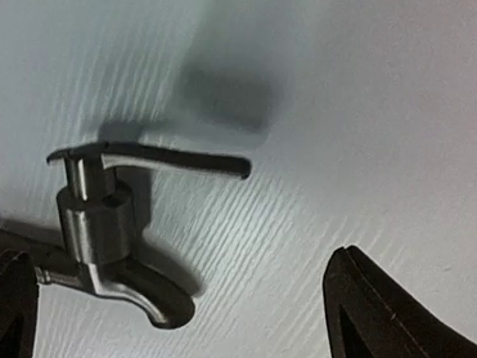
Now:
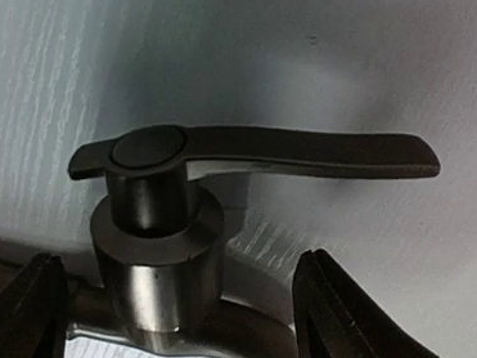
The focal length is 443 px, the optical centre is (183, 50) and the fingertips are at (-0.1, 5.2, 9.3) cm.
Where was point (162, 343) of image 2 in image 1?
[99, 282]
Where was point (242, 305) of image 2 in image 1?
[156, 271]
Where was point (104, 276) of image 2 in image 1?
[63, 231]
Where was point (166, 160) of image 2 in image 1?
[92, 152]
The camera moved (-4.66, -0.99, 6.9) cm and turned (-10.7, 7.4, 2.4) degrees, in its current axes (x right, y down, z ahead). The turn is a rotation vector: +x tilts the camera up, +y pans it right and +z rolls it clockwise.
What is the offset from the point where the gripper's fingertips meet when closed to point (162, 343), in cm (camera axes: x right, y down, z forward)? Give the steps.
In image 1: (99, 282)
Lens distortion: large, but it mostly cancels out here
Without the rotation = (99, 282) rotated by (10.7, -7.4, -2.4) degrees = (54, 194)
Disparity in y = 194 - 343 = -149 px
Pixels from centre = 194 - 50 = 144 px
Depth = (focal length * move down - pixels from centre * move ahead) / disparity = (443 * (-0.99) - 144 * 6.9) / (-149) = (-438.57 - 993.6) / (-149) = -1432.17 / (-149) = 9.6 cm
Right of the camera ≈ -0.5 cm
Down from the camera ≈ 7.4 cm
From the fingertips = (right, down, depth) - fingertips = (-0.5, 7.4, 9.6) - (-0.1, 5.2, 9.3) = (-0.4, 2.2, 0.3) cm
Between the fingers? no
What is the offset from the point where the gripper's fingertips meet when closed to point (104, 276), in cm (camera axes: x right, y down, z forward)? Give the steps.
In image 1: (63, 231)
Lens distortion: large, but it mostly cancels out here
Without the rotation = (63, 231) rotated by (10.7, -7.4, -2.4) degrees = (14, 152)
Disparity in y = 152 - 276 = -124 px
Pixels from centre = 152 - 50 = 102 px
Depth = (focal length * move down - pixels from centre * move ahead) / disparity = (443 * (-0.99) - 102 * 6.9) / (-124) = (-438.57 - 703.8) / (-124) = -1142.37 / (-124) = 9.2 cm
Right of the camera ≈ -1.8 cm
Down from the camera ≈ 5.2 cm
From the fingertips = (right, down, depth) - fingertips = (-1.8, 5.2, 9.2) - (-0.1, 5.2, 9.3) = (-1.7, 0.0, -0.1) cm
Between the fingers? yes
